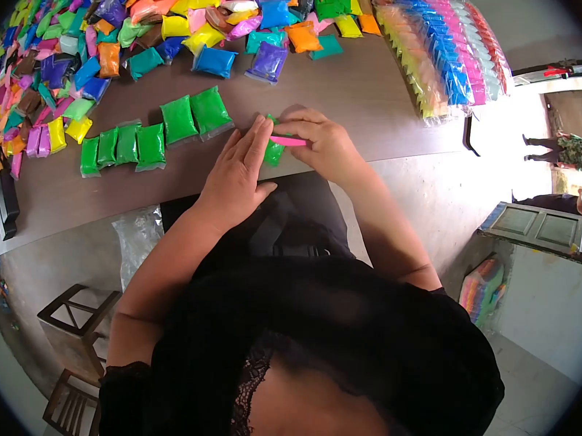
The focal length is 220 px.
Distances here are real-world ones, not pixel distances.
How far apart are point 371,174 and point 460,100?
0.240m

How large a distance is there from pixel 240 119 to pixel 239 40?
0.153m

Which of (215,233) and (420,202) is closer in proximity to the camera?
(215,233)

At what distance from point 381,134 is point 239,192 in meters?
0.276

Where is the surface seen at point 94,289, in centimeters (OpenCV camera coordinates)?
(-103.5, 39.2, 79.5)

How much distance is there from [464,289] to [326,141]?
1.868 m

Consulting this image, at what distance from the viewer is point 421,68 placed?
303 millimetres

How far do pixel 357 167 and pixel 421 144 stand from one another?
0.234 meters

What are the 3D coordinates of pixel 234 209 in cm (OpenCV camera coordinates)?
(-7.2, -1.1, 28.0)

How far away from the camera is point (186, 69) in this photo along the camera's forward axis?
0.280 m

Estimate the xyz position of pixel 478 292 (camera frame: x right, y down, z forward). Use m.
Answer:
(1.475, 0.602, 1.218)

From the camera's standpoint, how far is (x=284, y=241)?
32.8 centimetres

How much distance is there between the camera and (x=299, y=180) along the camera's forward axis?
1.485 ft

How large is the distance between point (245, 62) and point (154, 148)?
0.204m

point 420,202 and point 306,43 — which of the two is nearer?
point 306,43

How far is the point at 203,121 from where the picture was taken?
0.300m

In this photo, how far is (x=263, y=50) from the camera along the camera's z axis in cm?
27.9

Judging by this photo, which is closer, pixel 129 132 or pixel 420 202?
pixel 129 132

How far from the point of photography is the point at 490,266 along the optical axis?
1.211 m

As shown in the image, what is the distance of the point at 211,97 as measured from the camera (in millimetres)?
291

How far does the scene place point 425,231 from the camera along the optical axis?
1.231 meters
